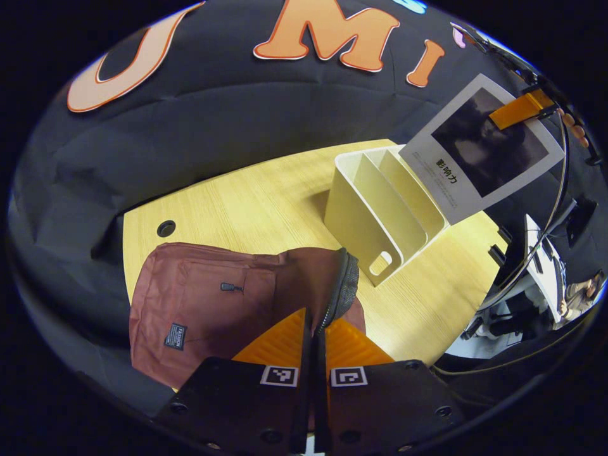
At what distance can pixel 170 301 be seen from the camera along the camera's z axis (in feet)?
0.830

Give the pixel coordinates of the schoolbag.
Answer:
(209,304)

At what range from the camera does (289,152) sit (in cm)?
65.4

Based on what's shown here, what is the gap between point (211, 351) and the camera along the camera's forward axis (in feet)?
0.725

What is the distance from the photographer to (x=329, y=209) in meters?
0.462

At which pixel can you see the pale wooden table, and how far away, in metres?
(259, 196), 0.552 metres

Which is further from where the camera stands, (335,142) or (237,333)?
(335,142)

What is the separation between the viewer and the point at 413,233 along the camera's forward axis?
362 mm

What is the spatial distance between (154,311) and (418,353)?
20.57 inches

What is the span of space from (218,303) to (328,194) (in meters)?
0.443

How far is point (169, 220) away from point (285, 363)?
54.6 cm

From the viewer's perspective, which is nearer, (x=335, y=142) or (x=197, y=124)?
(x=197, y=124)

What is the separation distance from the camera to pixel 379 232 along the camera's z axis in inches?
13.01

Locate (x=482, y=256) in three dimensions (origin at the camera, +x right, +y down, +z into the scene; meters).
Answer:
(0.617, 0.109, 0.492)

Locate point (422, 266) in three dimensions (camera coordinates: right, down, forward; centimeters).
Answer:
(30.7, 11.4, 45.1)

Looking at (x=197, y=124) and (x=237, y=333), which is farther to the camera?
(x=197, y=124)

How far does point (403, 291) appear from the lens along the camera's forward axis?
1.329 feet

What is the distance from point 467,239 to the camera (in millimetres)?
533

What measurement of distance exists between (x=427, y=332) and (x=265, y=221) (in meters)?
0.501

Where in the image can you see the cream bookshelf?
[377,212]
